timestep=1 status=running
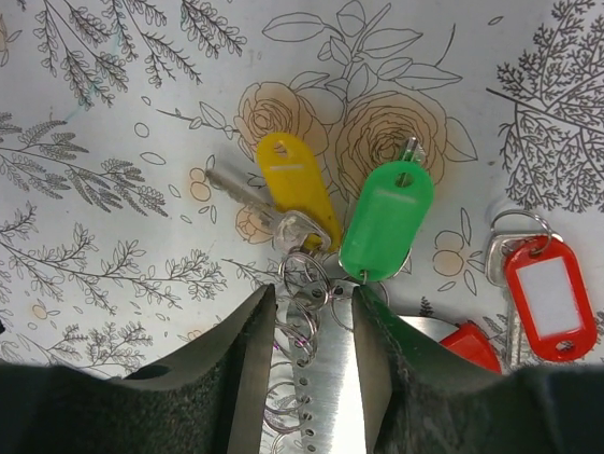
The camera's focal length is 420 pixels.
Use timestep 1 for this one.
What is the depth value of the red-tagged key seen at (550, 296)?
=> I'd say 5.4 inches.
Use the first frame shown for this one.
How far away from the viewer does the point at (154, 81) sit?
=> Around 6.2 inches.
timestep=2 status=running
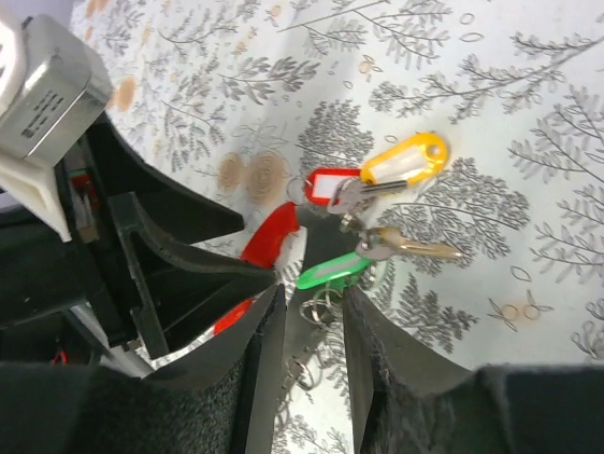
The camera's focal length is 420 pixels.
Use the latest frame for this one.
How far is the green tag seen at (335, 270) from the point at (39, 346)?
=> Around 15.4 inches.
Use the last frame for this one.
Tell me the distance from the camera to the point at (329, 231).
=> It's about 9.9 inches away.
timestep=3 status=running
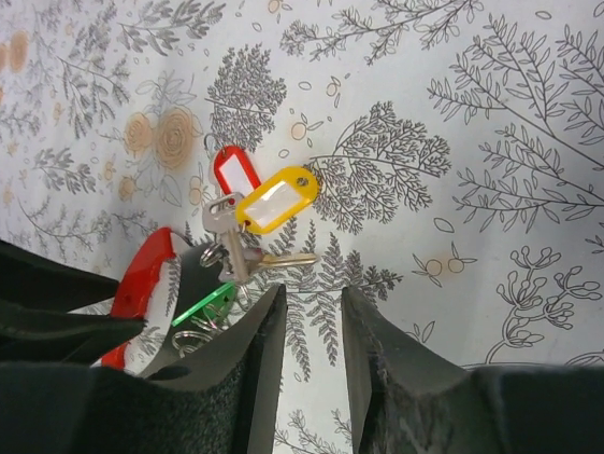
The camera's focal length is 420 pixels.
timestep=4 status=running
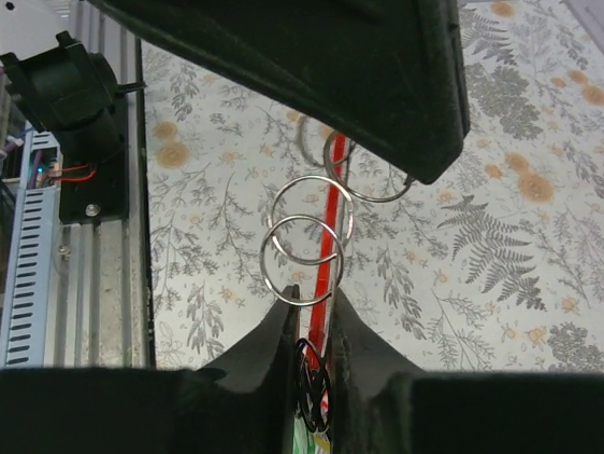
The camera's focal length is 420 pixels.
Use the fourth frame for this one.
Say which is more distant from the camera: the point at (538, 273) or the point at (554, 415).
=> That's the point at (538, 273).
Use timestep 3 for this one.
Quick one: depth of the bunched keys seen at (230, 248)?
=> 8.9 inches, roughly.
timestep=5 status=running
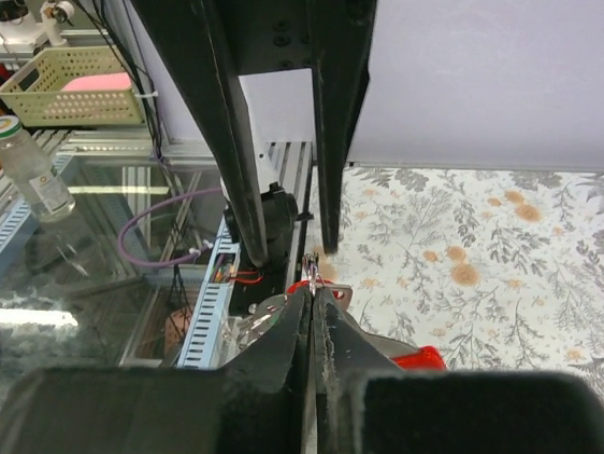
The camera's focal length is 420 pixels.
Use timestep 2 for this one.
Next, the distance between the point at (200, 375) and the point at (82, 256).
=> ~5.3 inches
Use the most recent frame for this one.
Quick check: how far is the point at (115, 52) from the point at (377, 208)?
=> Around 20.1 inches, point to point.
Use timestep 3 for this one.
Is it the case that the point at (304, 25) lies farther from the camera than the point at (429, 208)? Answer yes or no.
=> Yes.
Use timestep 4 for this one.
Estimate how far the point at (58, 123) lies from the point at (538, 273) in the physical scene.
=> Around 20.4 inches, point to point.
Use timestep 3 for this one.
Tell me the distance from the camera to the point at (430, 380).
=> Maybe 2.7 inches.
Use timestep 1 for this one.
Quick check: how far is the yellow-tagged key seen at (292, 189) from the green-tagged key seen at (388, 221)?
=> About 1.3 inches apart.
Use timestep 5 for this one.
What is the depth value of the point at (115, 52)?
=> The camera is 28.3 inches from the point at (115, 52).
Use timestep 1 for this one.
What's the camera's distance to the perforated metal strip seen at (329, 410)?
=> About 7.4 inches.
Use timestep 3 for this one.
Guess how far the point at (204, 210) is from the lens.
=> It's 9.3 inches away.
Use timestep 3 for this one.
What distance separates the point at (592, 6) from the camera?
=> Approximately 5.6 inches.
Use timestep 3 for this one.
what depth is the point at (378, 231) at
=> 7.3 inches or so.
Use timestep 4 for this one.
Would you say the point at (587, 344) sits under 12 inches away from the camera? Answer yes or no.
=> No.
